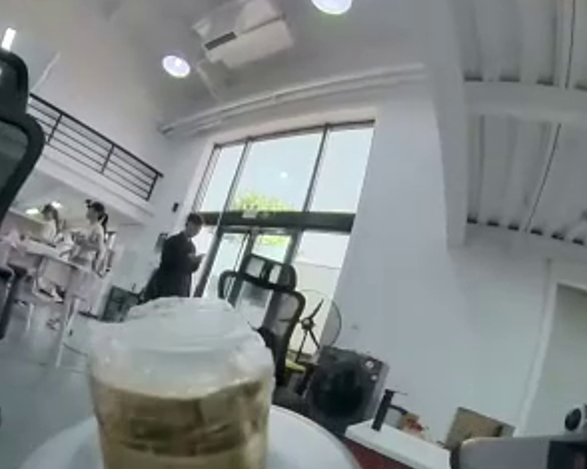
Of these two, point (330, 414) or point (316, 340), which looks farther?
point (316, 340)

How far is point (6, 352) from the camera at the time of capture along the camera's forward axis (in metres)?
1.263

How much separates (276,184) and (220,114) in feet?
6.299

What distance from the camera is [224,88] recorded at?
242.70 inches

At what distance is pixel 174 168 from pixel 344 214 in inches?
162.07

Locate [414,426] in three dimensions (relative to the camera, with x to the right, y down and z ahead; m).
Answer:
(1.180, 1.582, 2.389)

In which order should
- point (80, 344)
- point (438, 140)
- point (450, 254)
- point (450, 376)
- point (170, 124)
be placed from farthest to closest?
point (170, 124)
point (438, 140)
point (450, 254)
point (450, 376)
point (80, 344)

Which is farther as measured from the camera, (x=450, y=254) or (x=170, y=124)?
(x=170, y=124)

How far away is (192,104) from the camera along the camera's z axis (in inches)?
260.58

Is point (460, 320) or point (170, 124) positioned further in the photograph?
point (170, 124)

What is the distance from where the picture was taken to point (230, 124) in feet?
20.000

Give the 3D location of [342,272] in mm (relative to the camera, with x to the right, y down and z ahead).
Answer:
(619, 458, 3926)

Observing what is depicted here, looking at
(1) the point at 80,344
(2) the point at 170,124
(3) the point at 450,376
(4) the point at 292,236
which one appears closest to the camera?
(1) the point at 80,344

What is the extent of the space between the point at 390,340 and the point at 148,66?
22.360 feet

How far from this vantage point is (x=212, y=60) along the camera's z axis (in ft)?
16.755

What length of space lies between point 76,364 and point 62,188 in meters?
4.652

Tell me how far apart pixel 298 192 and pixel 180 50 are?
376.4 centimetres

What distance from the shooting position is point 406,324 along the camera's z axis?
3.344 metres

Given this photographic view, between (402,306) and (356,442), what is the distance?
2.732 m

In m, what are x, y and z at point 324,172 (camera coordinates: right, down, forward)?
(0.495, -0.973, 5.065)

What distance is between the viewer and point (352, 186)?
15.490 feet

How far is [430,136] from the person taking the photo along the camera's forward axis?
4196mm

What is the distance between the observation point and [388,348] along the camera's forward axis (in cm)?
329.6
